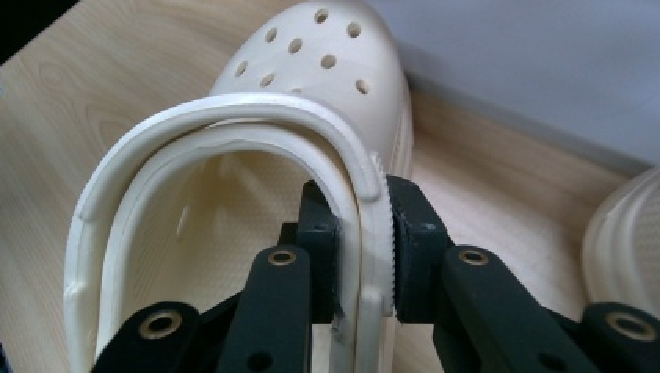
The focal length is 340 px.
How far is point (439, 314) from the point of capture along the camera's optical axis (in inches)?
2.91

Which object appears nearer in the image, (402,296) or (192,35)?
(402,296)

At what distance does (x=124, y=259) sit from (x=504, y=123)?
0.179 metres

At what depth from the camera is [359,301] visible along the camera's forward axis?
0.079 meters

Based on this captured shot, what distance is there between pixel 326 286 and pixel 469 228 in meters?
0.109

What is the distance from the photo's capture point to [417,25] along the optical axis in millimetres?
214

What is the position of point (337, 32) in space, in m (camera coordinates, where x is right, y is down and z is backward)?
(0.003, -0.062, -0.137)

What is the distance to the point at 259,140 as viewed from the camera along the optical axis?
8.3 centimetres

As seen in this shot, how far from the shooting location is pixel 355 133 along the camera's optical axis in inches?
3.17

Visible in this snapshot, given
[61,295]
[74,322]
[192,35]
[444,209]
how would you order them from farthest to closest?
1. [192,35]
2. [61,295]
3. [444,209]
4. [74,322]

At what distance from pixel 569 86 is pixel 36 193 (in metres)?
0.344

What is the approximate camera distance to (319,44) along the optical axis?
131mm

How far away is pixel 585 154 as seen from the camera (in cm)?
16.1

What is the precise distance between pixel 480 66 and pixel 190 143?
6.60 inches

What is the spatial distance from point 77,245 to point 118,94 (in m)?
0.227

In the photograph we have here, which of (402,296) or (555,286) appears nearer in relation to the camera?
(402,296)

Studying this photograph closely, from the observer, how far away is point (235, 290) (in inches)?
6.90

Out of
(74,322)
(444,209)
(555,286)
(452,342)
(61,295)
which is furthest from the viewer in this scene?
(61,295)

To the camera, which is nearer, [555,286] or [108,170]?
[108,170]

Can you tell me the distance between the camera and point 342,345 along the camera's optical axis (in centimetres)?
8.0

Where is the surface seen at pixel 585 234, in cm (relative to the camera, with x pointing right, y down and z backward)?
(10.2, 1.9, -13.4)

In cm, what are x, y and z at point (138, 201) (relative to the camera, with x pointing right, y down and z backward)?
(-4.9, 0.4, -8.7)
